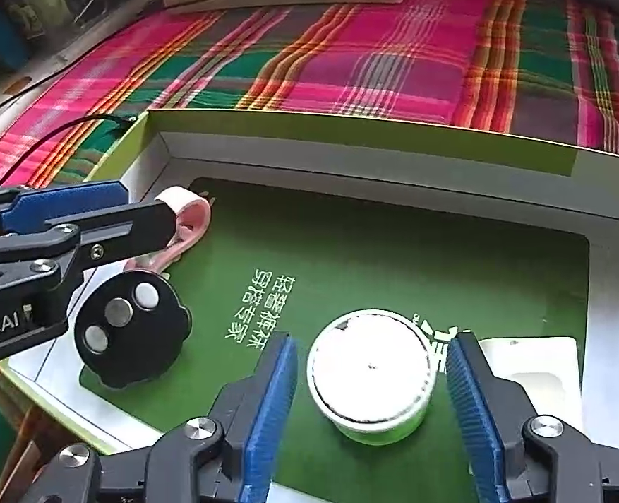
what's the gap in depth from the surface at <437, 3> to the surface at <196, 10>
[a] 84 mm
[b] 160 mm
[c] 45 mm
[d] 302 mm
Answer:
a
what's the gap in depth from the surface at <538, 424> to the surface at <566, 51>
[a] 298 mm
[b] 158 mm
Answer:
b
what's the gap in depth from the surface at <137, 215> to the surface at <161, 189>
[a] 361 mm
[b] 165 mm
[c] 76 mm
[d] 35 mm
Answer:
c
